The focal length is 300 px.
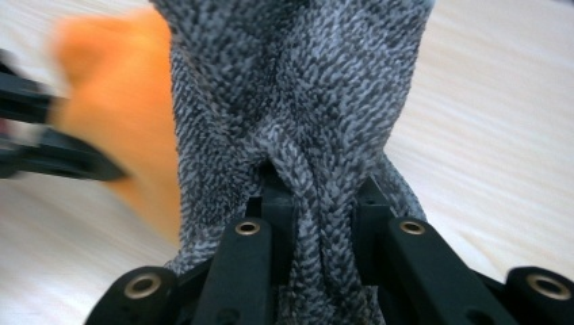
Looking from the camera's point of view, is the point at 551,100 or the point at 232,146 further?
the point at 551,100

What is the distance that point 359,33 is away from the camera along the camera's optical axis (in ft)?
0.236

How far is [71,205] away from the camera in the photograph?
0.197m

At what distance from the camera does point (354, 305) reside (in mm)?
79

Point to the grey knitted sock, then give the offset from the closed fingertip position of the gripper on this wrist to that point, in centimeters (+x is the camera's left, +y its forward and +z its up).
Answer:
(298, 95), offset (0.6, -3.7, 2.4)

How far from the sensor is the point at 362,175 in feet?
0.253

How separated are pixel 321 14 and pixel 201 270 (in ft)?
0.224

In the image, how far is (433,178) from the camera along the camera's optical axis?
22.6 cm

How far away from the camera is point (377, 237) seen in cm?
7.5

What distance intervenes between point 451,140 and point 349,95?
21.1cm

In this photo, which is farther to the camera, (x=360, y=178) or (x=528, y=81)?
(x=528, y=81)

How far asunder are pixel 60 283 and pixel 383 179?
0.197 meters

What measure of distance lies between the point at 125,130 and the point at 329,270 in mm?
99

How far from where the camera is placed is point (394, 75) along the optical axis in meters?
0.074

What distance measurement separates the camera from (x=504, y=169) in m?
0.235

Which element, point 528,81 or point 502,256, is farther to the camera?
point 528,81

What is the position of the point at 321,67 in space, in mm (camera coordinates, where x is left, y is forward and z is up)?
(-8, 71, 23)

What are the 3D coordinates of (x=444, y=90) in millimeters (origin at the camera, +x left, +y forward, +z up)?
(-146, 270, 67)
